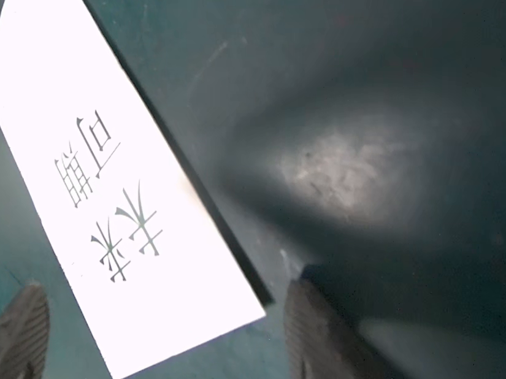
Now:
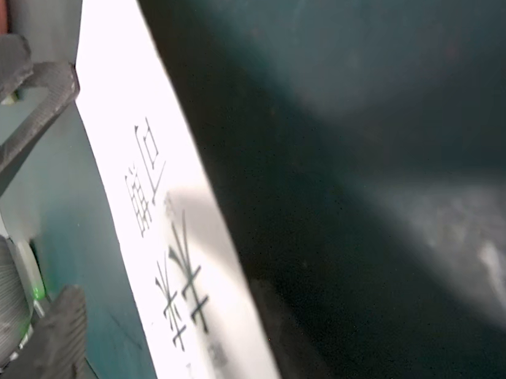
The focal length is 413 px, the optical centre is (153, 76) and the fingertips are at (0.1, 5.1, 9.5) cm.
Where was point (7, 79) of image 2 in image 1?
out of view
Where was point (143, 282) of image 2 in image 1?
[72, 241]
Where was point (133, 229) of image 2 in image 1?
[64, 202]
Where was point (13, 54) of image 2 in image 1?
out of view
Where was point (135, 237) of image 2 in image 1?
[66, 208]
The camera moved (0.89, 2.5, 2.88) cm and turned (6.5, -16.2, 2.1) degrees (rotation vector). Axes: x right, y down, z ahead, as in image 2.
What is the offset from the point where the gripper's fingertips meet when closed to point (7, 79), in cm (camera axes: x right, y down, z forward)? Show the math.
Same point in image 1: out of view, so can't triangulate
Depth by eye ≈ 16.0 cm
Right of the camera = (x − centre x) × depth / focal length = (7 − 153) × 16.0 / 413 = -5.7 cm
Down from the camera = (y − centre y) × depth / focal length = (79 − 76) × 16.0 / 413 = 0.1 cm
From the fingertips = (right, down, depth) − fingertips = (-5.7, 0.1, 16.0) − (0.1, 5.1, 9.5) = (-5.8, -5.0, 6.5) cm
Between the fingers? no
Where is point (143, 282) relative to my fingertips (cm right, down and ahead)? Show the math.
Same point in image 1: (72, 241)
Lens distortion: small, but non-square pixels can throw off triangulation
Depth by eye ≈ 13.4 cm
Right of the camera ≈ -0.3 cm
Down from the camera ≈ 6.2 cm
From the fingertips = (right, down, depth) − fingertips = (-0.3, 6.2, 13.4) − (0.1, 5.1, 9.5) = (-0.4, 1.1, 3.9) cm
Between the fingers? no
